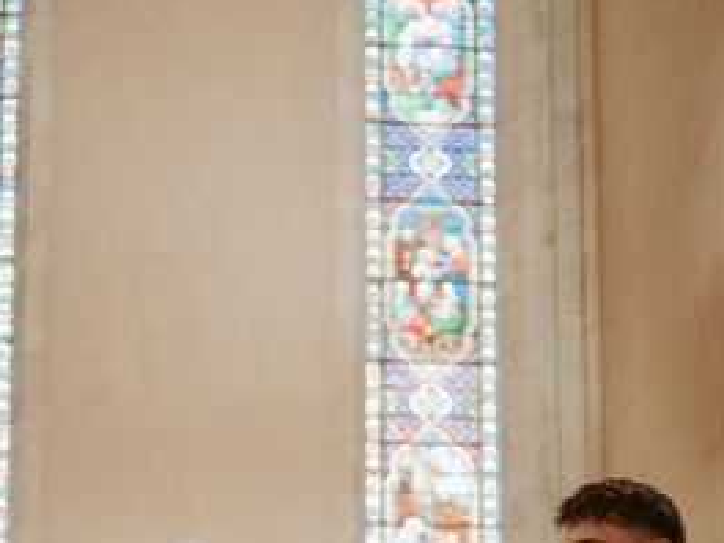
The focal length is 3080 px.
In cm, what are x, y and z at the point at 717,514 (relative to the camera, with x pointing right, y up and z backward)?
(149, -102, -1297)

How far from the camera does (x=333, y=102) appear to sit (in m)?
16.1

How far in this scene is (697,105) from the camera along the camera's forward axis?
13.7 meters

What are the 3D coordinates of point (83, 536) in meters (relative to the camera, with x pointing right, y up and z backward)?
(-1.39, -1.32, -15.36)

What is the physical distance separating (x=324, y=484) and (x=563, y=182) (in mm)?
2046

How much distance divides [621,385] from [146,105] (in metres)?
2.87

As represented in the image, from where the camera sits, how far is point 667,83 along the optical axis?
14.3 meters

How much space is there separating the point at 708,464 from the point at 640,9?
286 centimetres

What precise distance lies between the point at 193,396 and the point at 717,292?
11.5ft

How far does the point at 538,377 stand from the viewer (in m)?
15.9

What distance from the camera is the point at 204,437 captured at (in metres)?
15.6

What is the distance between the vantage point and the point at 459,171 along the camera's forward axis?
1632 cm

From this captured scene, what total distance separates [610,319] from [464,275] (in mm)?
890

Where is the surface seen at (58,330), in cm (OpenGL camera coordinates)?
(-154, -30, -1566)

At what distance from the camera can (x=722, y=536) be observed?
12.9 meters

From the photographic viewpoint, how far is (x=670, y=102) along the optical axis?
14.3m

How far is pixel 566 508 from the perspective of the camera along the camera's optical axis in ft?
18.3

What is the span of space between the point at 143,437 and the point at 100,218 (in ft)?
3.83
